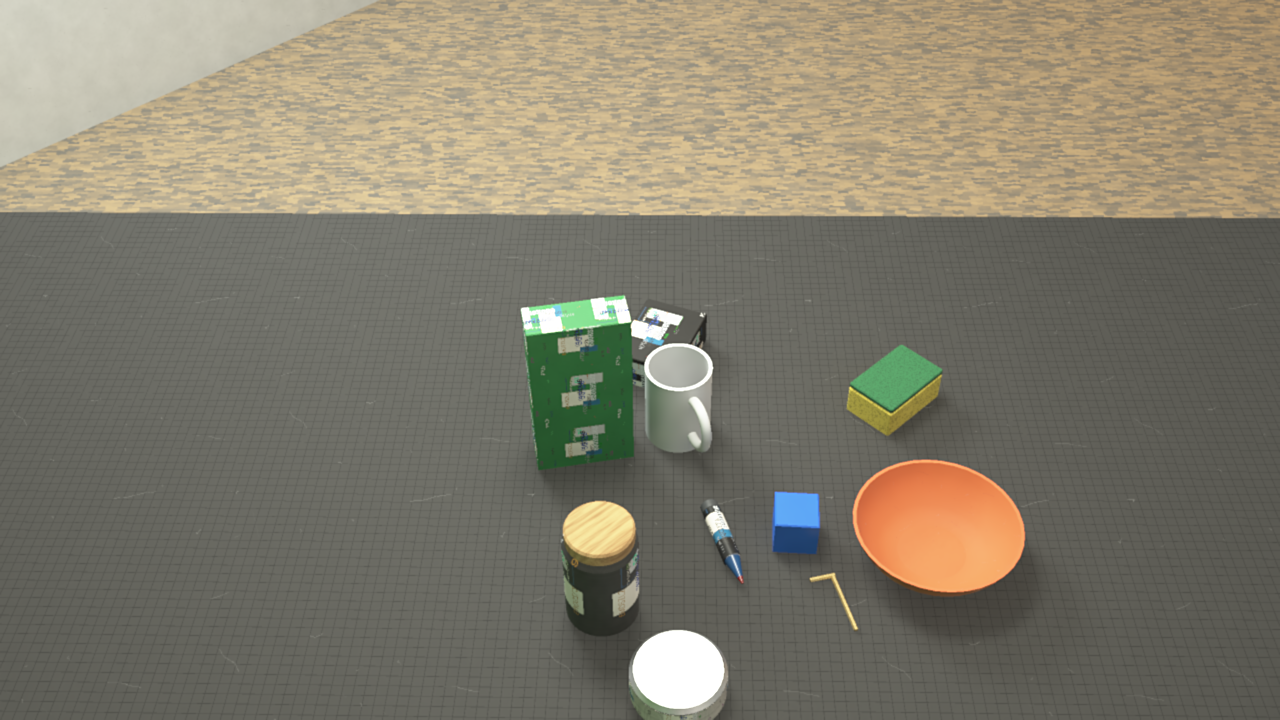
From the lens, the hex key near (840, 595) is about 1.22m away.
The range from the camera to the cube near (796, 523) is 1.23m.
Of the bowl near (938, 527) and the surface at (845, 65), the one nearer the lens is the bowl near (938, 527).
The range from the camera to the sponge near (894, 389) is 1.36m.
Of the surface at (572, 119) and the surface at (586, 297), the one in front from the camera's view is the surface at (586, 297).
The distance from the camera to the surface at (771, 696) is 1.15m.
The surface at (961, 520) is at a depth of 1.28m.
